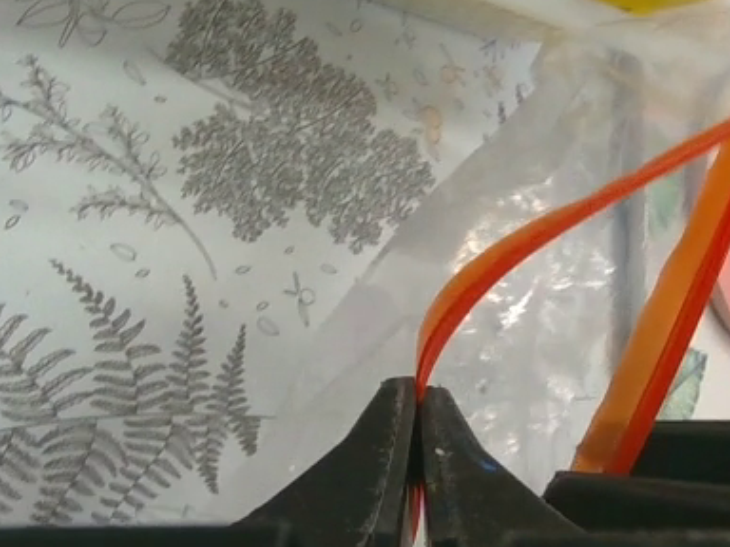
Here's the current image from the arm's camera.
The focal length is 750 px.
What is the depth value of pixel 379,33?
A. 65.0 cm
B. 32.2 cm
B
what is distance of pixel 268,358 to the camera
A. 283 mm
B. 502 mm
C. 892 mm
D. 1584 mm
A
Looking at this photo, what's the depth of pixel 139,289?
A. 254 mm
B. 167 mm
A
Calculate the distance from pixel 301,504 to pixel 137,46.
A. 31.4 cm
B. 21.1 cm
B
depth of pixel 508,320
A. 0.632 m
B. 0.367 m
B
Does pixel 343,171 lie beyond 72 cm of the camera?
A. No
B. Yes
A
